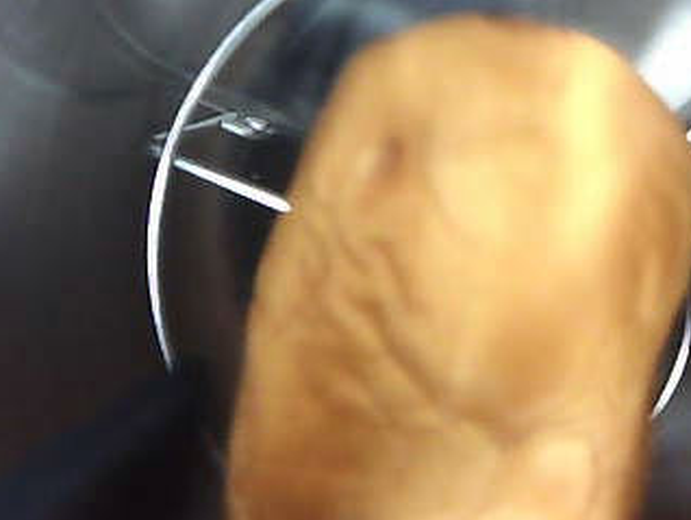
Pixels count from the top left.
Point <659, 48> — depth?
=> 14.8 cm.
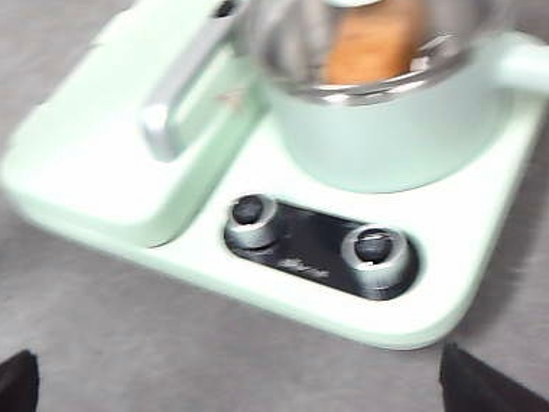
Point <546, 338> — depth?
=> 39.3 cm.
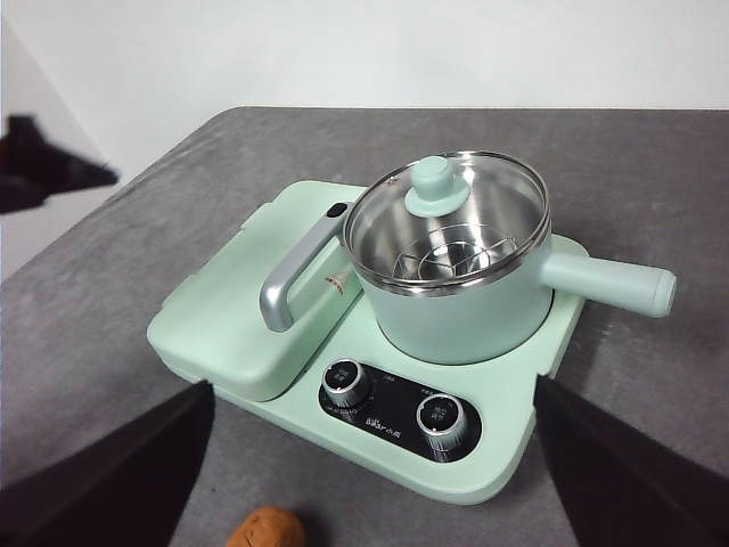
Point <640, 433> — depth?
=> 9.1 cm.
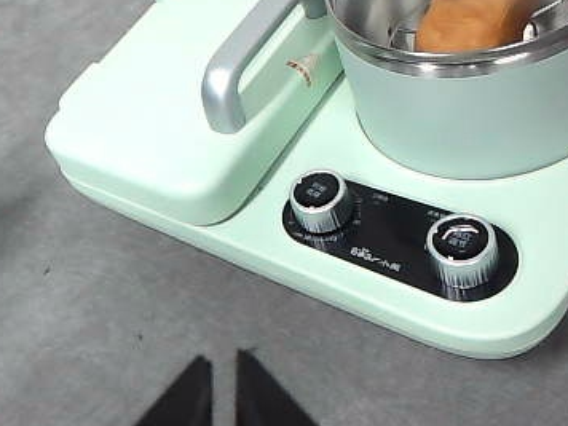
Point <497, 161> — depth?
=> 40.0 cm.
